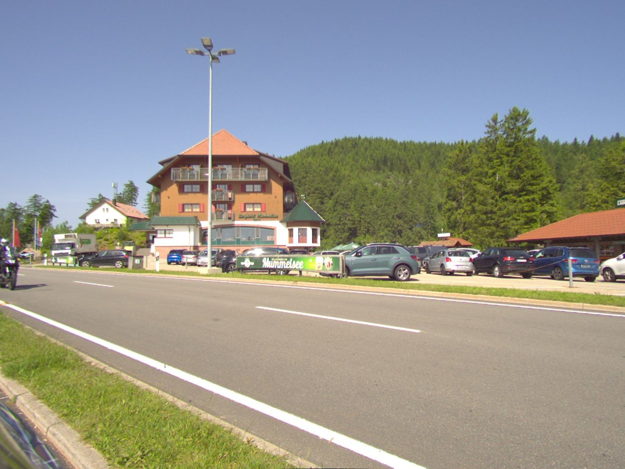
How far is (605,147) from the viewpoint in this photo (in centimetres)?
6691

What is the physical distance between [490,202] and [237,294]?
46.5 metres

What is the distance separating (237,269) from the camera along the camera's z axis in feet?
56.5

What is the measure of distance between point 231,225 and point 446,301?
172 feet

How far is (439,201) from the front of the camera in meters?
65.3

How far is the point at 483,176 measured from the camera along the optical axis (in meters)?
56.0

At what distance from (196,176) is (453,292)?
2086 inches

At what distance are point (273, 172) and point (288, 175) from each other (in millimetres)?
9169

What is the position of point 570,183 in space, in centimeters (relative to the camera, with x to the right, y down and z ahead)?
(4703, -914, 6926)

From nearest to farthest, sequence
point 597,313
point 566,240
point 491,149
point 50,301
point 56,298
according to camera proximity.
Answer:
point 597,313
point 50,301
point 56,298
point 566,240
point 491,149

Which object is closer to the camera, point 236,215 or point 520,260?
point 520,260

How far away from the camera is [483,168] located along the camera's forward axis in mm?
54992

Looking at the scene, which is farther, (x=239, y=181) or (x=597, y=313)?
(x=239, y=181)

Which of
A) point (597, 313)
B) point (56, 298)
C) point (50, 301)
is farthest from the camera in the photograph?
point (56, 298)

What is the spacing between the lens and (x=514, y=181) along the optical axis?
51309mm

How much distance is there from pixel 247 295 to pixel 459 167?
57.0m

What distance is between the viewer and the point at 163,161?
6001cm

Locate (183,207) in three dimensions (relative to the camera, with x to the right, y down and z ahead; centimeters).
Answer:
(-1938, -399, 5933)

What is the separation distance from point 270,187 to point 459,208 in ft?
101

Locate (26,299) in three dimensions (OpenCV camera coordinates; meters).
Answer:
(-7.95, 1.75, 11.17)

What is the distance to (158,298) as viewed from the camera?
11.0 meters

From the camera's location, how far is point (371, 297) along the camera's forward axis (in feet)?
33.1

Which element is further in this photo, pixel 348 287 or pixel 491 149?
pixel 491 149
